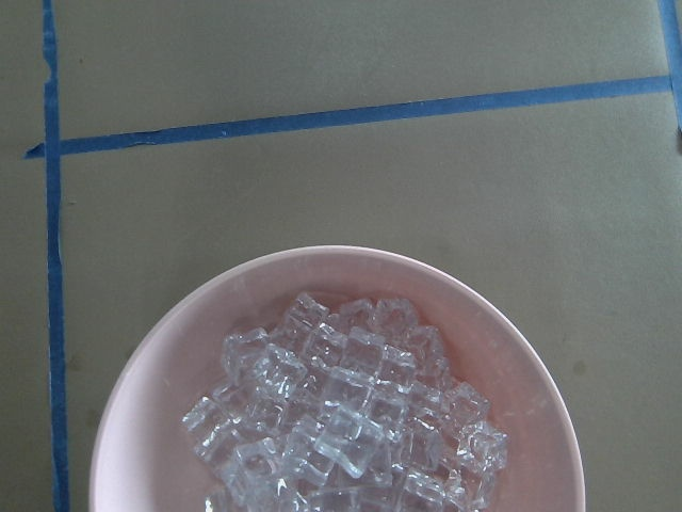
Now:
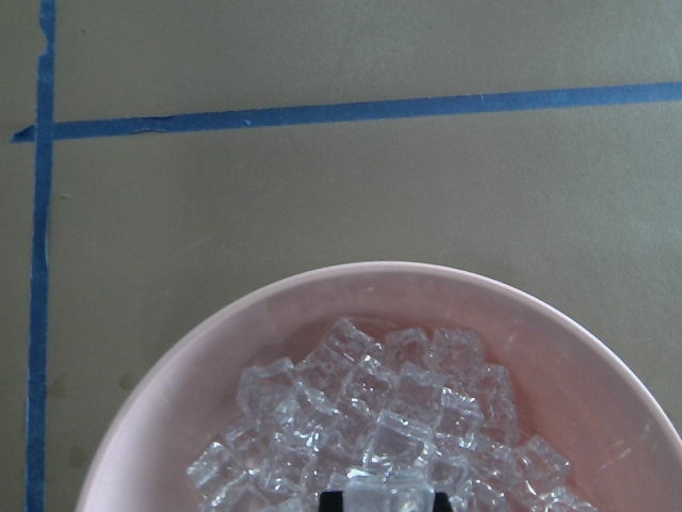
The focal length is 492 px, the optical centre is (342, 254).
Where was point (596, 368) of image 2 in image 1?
[487, 320]
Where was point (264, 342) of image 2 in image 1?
[239, 314]
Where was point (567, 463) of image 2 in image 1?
[487, 403]
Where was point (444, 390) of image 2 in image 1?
[386, 347]
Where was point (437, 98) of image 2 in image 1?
[383, 106]
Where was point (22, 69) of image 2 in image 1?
[31, 95]
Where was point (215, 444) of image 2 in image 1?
[204, 398]
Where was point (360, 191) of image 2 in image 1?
[321, 188]
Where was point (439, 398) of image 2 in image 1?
[380, 354]
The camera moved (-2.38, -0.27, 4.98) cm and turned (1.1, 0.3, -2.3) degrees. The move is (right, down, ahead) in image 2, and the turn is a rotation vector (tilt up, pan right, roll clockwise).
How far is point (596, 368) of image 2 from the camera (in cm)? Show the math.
Same point in image 1: (487, 320)
Lens distortion: small
With the camera's turn undone = (487, 320) rotated by (-1.1, -0.3, 2.3) degrees = (482, 335)
Shift in x = 482 − 596 = -114 px
Pixels from centre = 482 − 342 = 140 px
Depth = (focal length × move right − pixels from centre × move ahead) ÷ shift = (492 × (-2.38) − 140 × 4.98) ÷ (-114) = (-1170.96 − 697.2) ÷ (-114) = -1868.16 ÷ (-114) = 16.4 cm
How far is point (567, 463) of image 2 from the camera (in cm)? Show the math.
Same point in image 1: (487, 403)
Lens distortion: small
With the camera's turn undone = (487, 403) rotated by (-1.1, -0.3, 2.3) degrees = (479, 419)
Shift in x = 479 − 567 = -88 px
Pixels from centre = 479 − 342 = 137 px
Depth = (focal length × move right − pixels from centre × move ahead) ÷ shift = (492 × (-2.38) − 137 × 4.98) ÷ (-88) = (-1170.96 − 682.26) ÷ (-88) = -1853.22 ÷ (-88) = 21.1 cm
